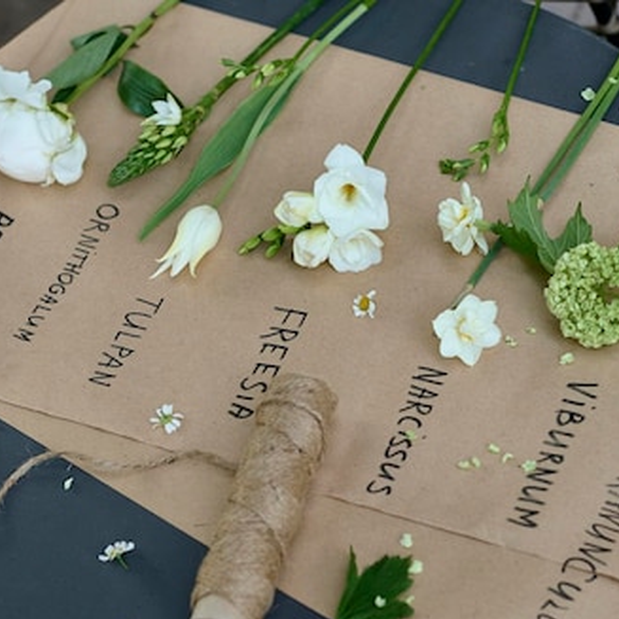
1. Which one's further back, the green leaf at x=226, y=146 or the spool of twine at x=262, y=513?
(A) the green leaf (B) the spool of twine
A
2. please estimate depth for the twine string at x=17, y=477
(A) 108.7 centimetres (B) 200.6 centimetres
A
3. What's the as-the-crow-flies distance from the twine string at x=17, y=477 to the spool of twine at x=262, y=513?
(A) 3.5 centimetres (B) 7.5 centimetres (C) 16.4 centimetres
C
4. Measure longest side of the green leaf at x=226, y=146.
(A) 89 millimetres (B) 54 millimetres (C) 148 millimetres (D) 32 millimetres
C
